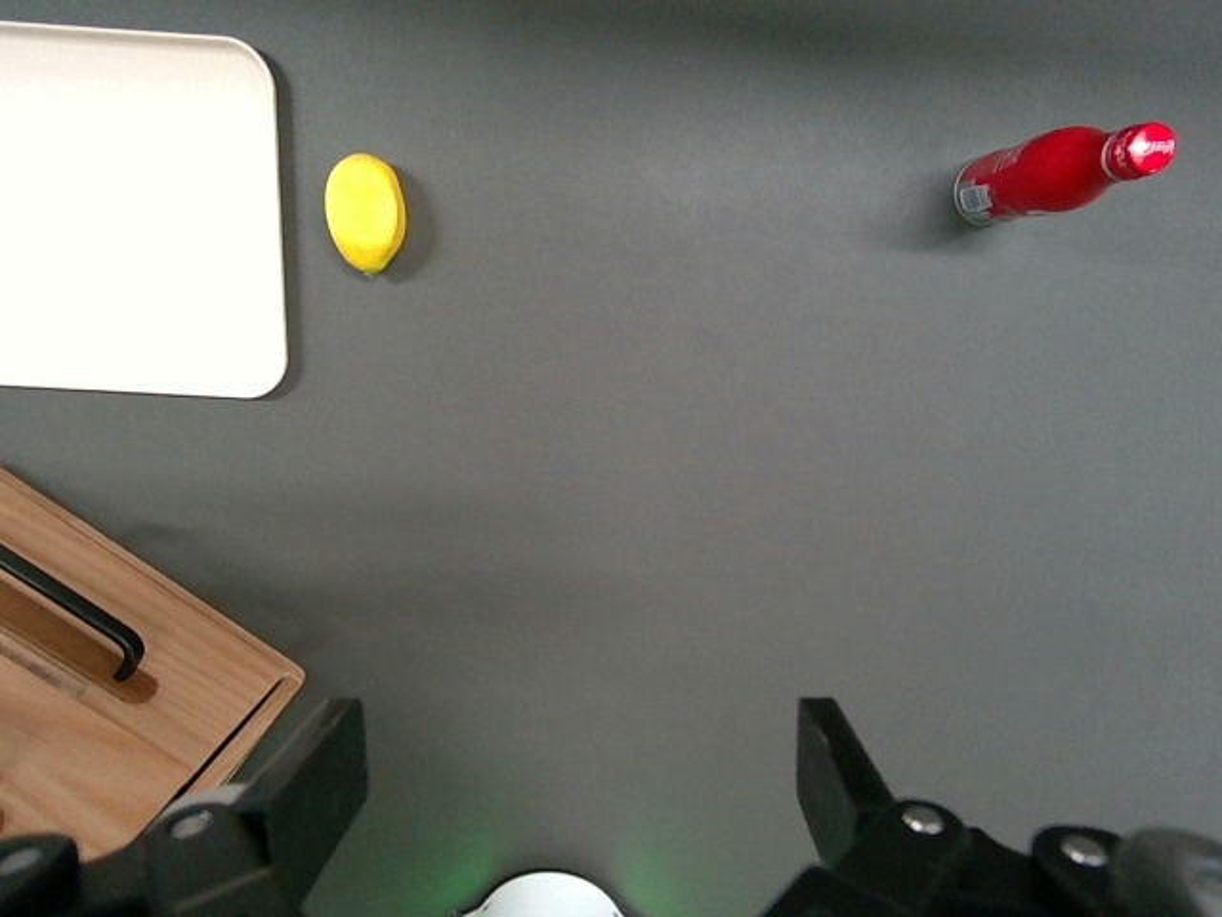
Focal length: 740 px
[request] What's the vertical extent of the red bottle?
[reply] 18.7 centimetres
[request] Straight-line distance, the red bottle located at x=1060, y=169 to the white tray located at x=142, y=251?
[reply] 66.0 centimetres
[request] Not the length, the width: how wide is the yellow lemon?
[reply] 5.7 centimetres
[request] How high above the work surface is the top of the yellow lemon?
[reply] 4.2 centimetres
